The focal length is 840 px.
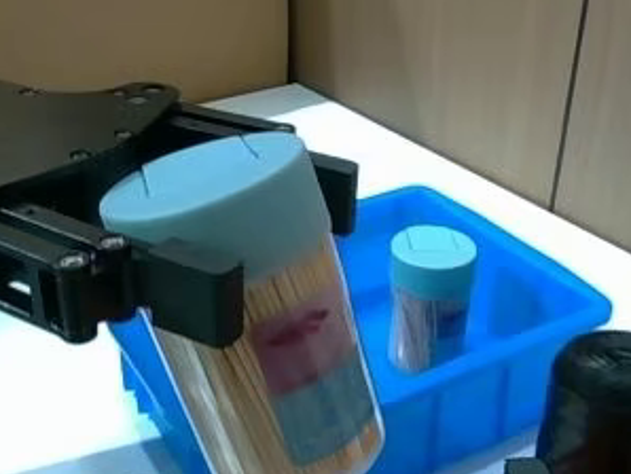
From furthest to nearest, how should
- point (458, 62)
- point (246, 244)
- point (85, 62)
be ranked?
point (85, 62) → point (458, 62) → point (246, 244)

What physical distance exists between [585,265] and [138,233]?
20.47 inches

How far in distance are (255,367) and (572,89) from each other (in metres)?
0.535

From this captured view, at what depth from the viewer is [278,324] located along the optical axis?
0.599 feet

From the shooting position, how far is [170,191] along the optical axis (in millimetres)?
184

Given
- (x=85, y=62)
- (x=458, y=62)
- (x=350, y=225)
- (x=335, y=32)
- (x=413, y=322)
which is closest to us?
(x=350, y=225)

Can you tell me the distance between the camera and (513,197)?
727 millimetres

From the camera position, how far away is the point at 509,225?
27.07 inches

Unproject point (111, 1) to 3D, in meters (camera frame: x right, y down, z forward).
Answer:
(-0.197, -0.228, 0.802)

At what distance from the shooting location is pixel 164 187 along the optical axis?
18.8 cm

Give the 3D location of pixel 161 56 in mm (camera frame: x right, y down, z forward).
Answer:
(-159, -187, 860)

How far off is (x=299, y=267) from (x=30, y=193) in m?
0.063

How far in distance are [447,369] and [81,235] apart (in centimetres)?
26.5

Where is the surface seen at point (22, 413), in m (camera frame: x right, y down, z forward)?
(-0.168, 0.101, 0.477)

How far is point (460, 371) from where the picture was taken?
402mm

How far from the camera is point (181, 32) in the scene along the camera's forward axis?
2.825 ft

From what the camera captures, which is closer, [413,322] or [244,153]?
[244,153]

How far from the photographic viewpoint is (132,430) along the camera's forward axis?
46.2 cm

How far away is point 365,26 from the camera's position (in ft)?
2.741

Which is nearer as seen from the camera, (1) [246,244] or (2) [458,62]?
(1) [246,244]

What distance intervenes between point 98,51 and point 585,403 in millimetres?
678

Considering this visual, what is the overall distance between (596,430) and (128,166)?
0.526 feet

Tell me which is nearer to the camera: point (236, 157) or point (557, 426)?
point (236, 157)
